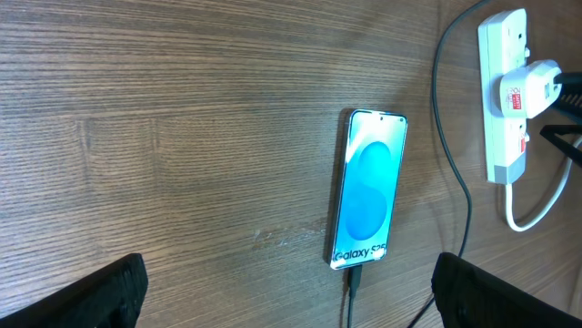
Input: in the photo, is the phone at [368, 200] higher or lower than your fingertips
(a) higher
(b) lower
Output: (a) higher
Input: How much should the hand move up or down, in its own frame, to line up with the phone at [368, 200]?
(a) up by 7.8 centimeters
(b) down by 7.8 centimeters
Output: (b) down by 7.8 centimeters
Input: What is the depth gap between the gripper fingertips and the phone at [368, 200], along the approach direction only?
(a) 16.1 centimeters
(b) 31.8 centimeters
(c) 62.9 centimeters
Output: (a) 16.1 centimeters
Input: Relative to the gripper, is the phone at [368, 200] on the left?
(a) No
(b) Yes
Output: (a) No
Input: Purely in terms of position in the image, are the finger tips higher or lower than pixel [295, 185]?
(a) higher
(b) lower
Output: (b) lower
